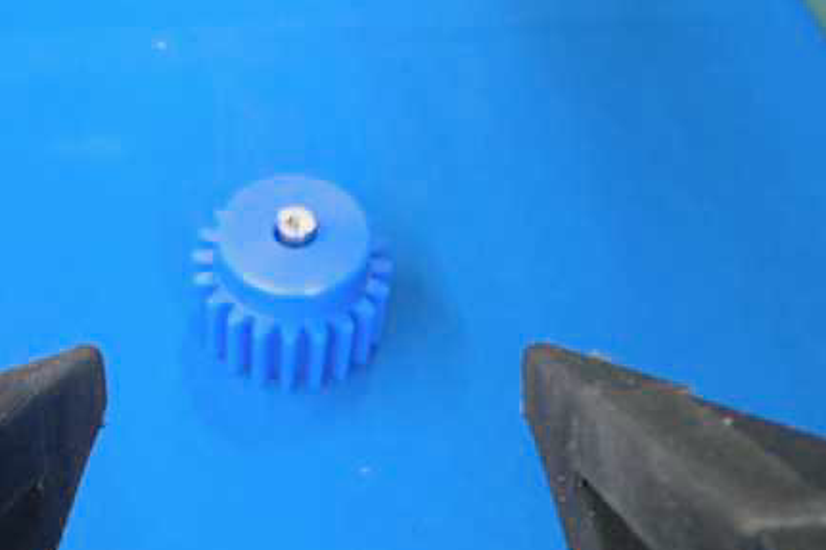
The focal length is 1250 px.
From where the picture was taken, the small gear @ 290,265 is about 14.9in away.
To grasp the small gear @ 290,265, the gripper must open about 2.4in.
